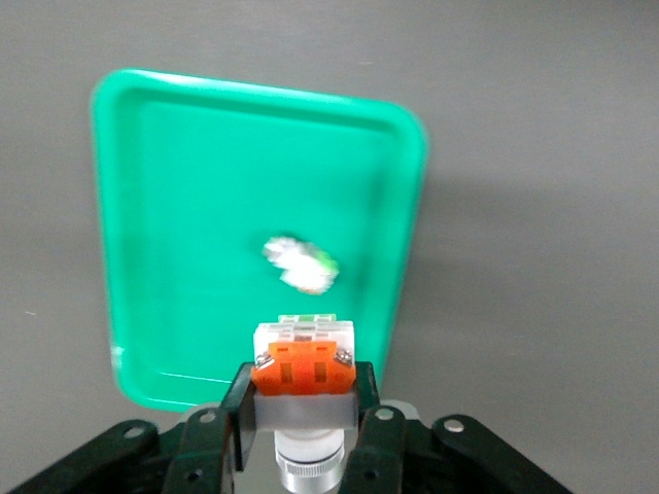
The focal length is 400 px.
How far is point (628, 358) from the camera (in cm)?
41.7
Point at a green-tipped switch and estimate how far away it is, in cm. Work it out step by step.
Position in the image: (299, 262)
Opposite edges: (287, 283), (311, 243)
Size in the image = √((311 - 287)² + (283 - 243)²) = 47 px
Actual size ≈ 4.4 cm
Distance = focal length · actual size / size in the image = 400 · 4.4 / 47 = 37.4 cm
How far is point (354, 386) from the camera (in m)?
0.142
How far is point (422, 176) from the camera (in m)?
0.353
